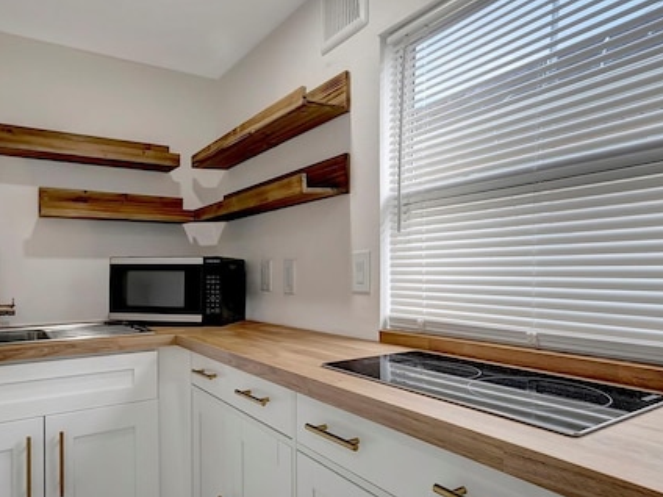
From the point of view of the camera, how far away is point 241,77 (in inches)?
99.6

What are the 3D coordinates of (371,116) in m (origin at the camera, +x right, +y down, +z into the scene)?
(0.13, -0.45, 1.70)

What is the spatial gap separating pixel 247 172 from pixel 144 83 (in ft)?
2.39

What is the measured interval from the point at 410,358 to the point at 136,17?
1823 mm

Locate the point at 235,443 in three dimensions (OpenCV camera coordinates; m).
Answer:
(-0.29, 0.59, 1.45)

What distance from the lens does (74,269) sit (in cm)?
228

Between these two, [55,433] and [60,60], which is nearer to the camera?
[55,433]

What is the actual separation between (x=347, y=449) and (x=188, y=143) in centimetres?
210

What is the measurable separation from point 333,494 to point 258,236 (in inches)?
58.5

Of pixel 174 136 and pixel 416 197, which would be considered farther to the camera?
pixel 174 136

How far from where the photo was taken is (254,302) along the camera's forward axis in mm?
2391

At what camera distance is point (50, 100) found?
226 cm

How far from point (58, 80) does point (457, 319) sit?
6.95 ft

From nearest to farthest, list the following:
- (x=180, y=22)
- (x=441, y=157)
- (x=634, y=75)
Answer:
(x=634, y=75) < (x=441, y=157) < (x=180, y=22)

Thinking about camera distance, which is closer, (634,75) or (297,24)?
(634,75)

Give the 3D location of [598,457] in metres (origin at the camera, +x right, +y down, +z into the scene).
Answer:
(0.34, 0.27, 0.65)

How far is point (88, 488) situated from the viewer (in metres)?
1.60

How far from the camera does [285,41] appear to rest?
7.09ft

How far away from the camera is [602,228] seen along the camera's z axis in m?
1.13

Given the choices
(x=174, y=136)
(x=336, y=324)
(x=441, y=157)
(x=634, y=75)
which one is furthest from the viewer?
(x=174, y=136)

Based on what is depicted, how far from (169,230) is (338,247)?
46.4 inches

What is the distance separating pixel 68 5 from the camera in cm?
196

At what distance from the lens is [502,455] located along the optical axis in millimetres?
702
